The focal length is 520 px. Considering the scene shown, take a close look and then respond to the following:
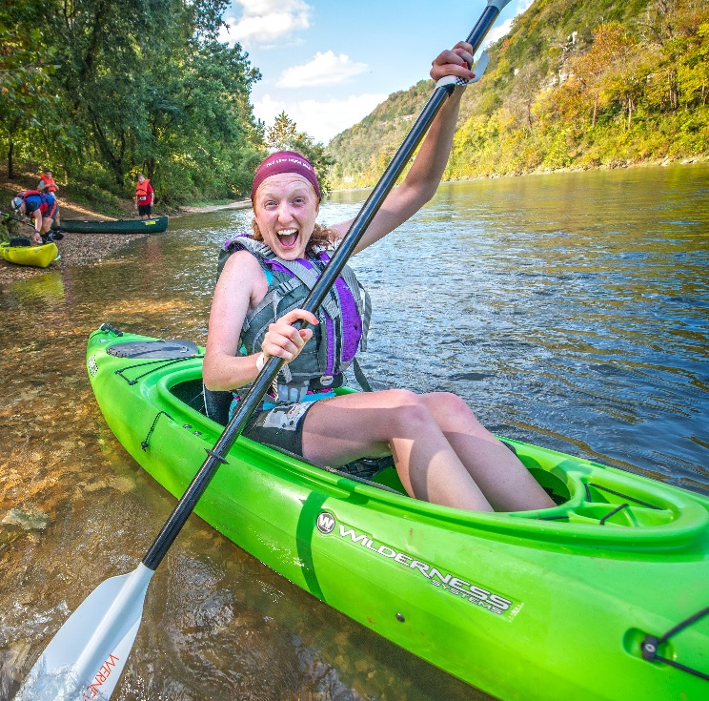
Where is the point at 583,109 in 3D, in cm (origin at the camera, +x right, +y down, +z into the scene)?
(2281, -2401, 5205)

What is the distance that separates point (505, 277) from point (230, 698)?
23.8 feet

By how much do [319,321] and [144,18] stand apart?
691 inches

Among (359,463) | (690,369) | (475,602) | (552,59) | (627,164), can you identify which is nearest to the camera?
(475,602)

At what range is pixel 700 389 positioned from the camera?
400 centimetres

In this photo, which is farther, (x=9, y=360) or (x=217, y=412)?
(x=9, y=360)

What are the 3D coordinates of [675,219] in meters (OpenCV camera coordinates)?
(6.94, -2.83, 11.35)

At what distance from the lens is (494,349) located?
16.8 feet

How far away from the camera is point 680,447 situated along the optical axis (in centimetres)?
326

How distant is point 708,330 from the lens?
512cm

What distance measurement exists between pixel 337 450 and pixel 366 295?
716 mm

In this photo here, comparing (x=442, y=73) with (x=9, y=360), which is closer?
(x=442, y=73)

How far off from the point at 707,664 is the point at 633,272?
7313 millimetres

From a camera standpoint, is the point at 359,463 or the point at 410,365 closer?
the point at 359,463

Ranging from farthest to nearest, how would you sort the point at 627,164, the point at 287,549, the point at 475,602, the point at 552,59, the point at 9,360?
1. the point at 552,59
2. the point at 627,164
3. the point at 9,360
4. the point at 287,549
5. the point at 475,602

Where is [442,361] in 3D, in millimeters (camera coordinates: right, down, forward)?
(824, 107, 4875)

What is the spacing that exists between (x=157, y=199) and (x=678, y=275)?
2203cm

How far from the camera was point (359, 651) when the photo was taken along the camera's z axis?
1.97 m

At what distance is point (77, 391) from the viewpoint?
4.37 metres

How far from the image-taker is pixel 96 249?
12.7 metres

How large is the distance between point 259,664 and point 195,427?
1200 millimetres

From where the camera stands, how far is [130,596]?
1.95 m

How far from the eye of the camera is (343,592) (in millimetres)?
1921
